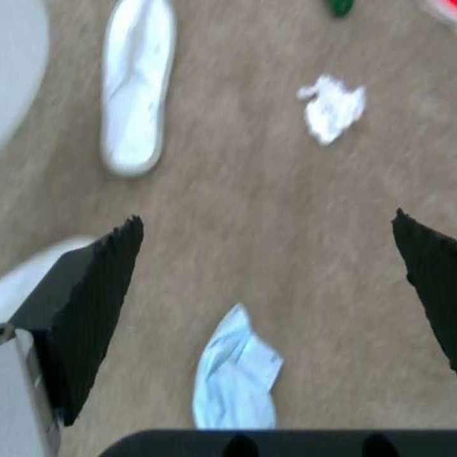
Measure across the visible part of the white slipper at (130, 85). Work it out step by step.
Real size ≈ 9.1 cm
Edge pixels: (103, 82), (166, 90)
Size in pixels = √((166 - 103)² + (90 - 82)²) = 64 px
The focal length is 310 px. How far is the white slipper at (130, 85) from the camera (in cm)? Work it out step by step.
Distance from the camera = focal length · real size / size in pixels = 310 · 9.1 / 64 = 44.1 cm
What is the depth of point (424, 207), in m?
0.425
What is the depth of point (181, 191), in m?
0.419
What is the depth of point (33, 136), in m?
0.438
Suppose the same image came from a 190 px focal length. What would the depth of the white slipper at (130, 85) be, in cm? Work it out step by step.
Distance from the camera = focal length · real size / size in pixels = 190 · 9.1 / 64 = 27.0 cm
